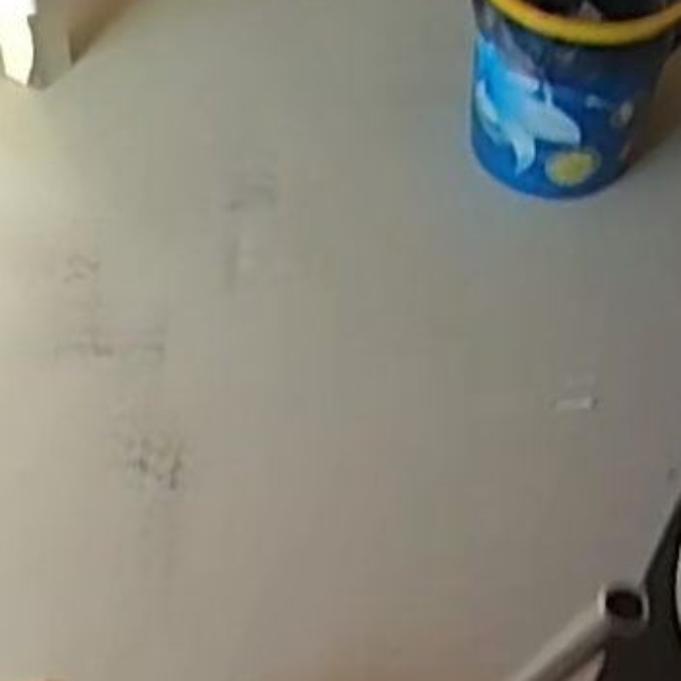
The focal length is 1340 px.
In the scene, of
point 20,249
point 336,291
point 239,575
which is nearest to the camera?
point 239,575

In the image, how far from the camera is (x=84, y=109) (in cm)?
178.8

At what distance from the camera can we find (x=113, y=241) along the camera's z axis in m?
1.62

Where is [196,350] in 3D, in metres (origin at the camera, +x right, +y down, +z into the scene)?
(-0.159, 0.012, 1.496)

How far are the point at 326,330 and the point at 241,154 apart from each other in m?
0.33

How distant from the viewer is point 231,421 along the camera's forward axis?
1464mm

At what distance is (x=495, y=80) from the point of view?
4.844 ft

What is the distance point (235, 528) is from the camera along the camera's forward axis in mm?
1425

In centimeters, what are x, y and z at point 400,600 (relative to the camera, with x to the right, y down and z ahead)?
(6.4, 27.6, 139.7)

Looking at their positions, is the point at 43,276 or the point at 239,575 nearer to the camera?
the point at 239,575

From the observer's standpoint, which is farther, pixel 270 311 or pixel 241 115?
pixel 241 115

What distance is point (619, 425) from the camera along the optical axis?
1455 mm

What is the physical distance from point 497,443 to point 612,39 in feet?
1.44

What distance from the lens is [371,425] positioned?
4.823ft

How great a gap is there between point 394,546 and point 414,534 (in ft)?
0.08

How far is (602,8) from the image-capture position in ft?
4.96

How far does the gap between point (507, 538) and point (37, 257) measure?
673mm

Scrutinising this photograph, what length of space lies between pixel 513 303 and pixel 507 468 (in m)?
0.22

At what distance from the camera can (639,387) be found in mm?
1476

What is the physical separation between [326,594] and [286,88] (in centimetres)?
69.7

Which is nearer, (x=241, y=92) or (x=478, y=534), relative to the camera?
(x=478, y=534)

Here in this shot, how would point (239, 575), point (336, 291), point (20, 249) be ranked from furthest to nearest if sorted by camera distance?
point (20, 249), point (336, 291), point (239, 575)

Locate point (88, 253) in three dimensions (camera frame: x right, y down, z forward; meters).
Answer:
(-0.299, -0.102, 1.615)
